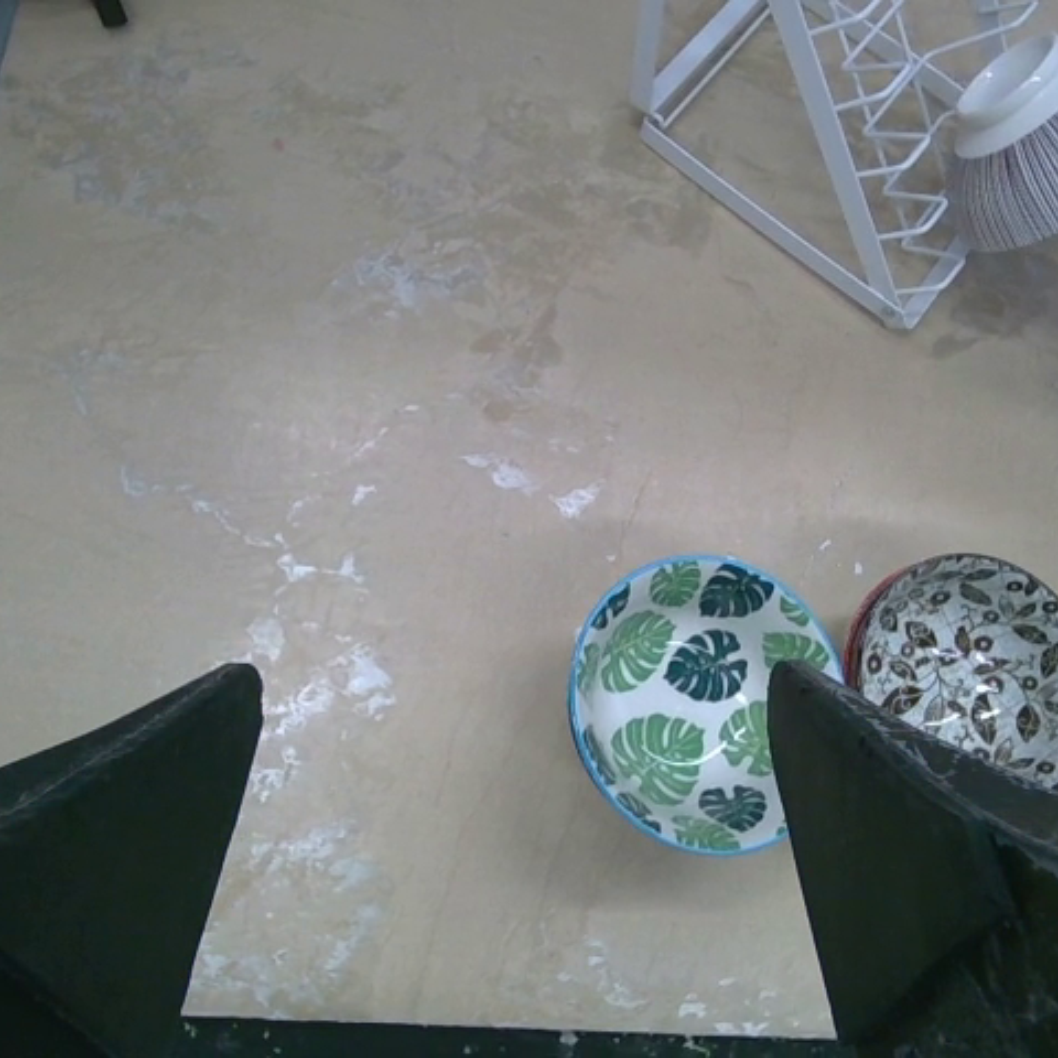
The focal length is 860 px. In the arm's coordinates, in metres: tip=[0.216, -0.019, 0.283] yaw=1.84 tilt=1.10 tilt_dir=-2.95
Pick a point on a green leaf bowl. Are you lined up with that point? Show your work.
Green leaf bowl: at (704, 699)
Going straight down, the gripper lands at: (451, 734)
Gap right in the image ≈ 0.115 m
Gap up in the image ≈ 0.015 m
Image right, in the arm's axes = (cos(yaw), sin(yaw)) = (cos(1.84), sin(1.84)) = (-0.266, 0.964)
Image up, in the arm's axes = (-sin(yaw), cos(yaw)) = (-0.964, -0.266)
Move = gap right × image right + gap up × image up = 0.115 × (-0.266, 0.964) + 0.015 × (-0.964, -0.266) = (-0.045, 0.107) m
Goal = tip + move = (0.216, -0.019) + (-0.045, 0.107) = (0.171, 0.088) m
Length of the move = √((-0.045)² + 0.107²) = 0.116 m
Lined up (within 0.02 m)? 0.116 ≥ 0.02, so no
